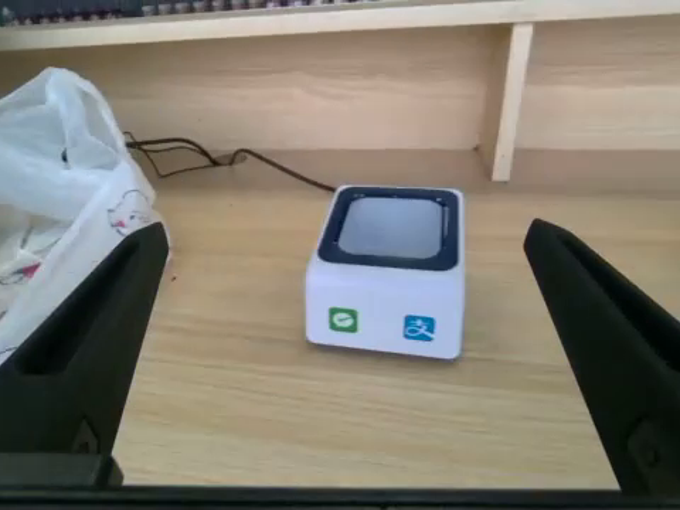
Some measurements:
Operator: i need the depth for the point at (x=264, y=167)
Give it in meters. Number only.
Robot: 0.587
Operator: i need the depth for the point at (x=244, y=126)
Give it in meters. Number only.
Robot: 0.635
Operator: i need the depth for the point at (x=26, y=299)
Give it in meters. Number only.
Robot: 0.323
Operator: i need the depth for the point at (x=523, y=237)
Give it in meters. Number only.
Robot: 0.413
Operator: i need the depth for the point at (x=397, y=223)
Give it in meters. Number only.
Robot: 0.315
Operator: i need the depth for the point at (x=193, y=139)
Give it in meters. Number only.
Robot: 0.656
